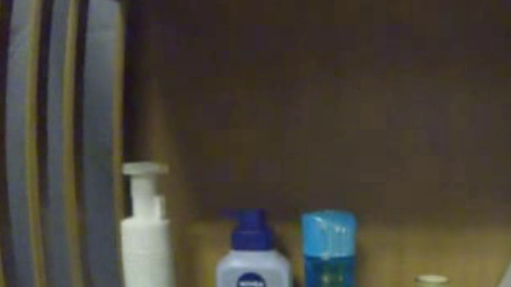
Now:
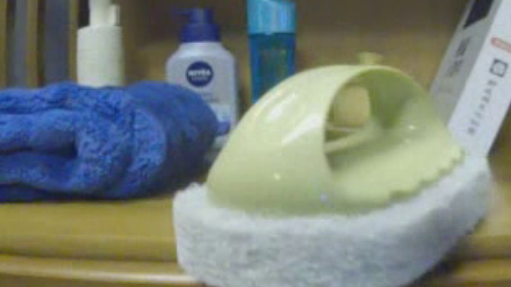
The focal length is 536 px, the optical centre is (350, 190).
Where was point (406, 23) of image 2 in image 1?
[475, 220]
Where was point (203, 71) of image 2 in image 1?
[256, 283]
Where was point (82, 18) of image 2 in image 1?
[125, 202]
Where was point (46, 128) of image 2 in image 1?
out of view
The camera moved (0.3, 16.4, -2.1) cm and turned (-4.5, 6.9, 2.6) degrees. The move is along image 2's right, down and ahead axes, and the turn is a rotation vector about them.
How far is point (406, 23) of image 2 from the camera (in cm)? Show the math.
In image 1: (475, 220)
Lens distortion: too large to triangulate
Depth by eye ≈ 49.2 cm
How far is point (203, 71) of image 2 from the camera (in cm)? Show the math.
In image 1: (256, 283)
Lens distortion: too large to triangulate
Depth by eye ≈ 42.6 cm
